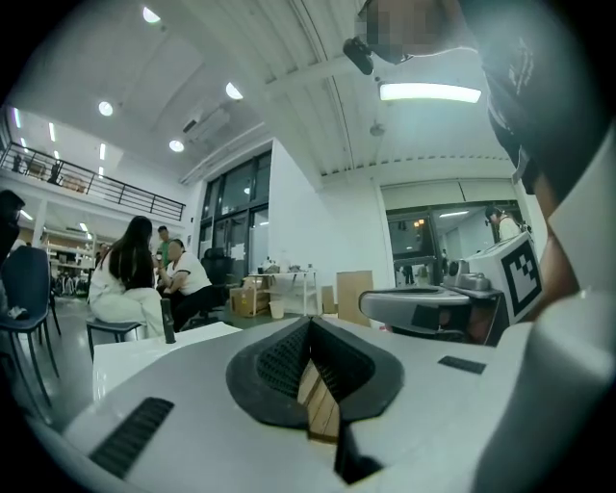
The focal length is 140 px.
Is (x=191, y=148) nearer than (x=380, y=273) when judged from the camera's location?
No

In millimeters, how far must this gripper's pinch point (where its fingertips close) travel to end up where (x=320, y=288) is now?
2492

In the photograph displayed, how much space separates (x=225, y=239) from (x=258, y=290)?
242.0 cm

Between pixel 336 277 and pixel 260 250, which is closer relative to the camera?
pixel 336 277

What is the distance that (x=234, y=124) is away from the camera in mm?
3312

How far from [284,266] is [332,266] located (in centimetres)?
83.7

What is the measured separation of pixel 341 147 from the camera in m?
1.99

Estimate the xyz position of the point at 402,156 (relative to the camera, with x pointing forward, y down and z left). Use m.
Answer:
(2.067, -1.546, -1.670)

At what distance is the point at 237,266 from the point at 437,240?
4618 millimetres

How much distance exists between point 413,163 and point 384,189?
75.9 centimetres

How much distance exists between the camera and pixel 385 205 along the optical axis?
243.5 cm

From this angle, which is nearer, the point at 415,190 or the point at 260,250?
the point at 415,190

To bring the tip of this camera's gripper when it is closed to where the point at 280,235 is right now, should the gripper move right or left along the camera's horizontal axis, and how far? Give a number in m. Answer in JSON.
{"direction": "left", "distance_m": 0.592}

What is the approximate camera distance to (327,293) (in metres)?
2.42

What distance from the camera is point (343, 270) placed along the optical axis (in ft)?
7.95

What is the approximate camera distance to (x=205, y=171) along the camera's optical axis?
458.2 centimetres

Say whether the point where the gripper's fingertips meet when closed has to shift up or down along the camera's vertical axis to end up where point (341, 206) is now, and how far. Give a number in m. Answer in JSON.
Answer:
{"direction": "up", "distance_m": 0.738}

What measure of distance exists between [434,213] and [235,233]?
4.82 meters

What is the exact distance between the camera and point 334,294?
2.42 meters

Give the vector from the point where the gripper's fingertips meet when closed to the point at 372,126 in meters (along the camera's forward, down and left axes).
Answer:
(1.162, -1.357, -0.698)

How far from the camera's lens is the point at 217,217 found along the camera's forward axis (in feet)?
14.01

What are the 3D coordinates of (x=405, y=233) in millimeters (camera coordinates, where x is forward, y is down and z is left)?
(2297, -178, -1735)

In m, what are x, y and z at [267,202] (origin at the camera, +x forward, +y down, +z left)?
(3.537, -1.043, 1.059)

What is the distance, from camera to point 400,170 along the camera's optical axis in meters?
2.23

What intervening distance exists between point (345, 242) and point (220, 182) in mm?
4874

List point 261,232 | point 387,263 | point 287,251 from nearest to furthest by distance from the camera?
1. point 387,263
2. point 287,251
3. point 261,232

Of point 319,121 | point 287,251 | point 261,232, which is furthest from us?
point 261,232
